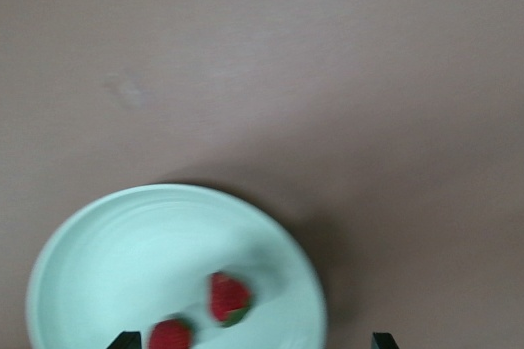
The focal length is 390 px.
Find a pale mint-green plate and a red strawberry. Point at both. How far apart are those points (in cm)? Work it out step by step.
Pale mint-green plate: at (131, 260), depth ≈ 27.3 cm
Red strawberry: at (171, 337), depth ≈ 26.1 cm
Gap across the image ≈ 5.9 cm
Depth gap = 27.3 − 26.1 = 1.2 cm
Straight-line distance = √(gap across the image² + depth gap²) = √(5.9² + 1.2²) = 6.0 cm
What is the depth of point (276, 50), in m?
0.248
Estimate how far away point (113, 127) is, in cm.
25.8
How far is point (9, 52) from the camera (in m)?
0.247
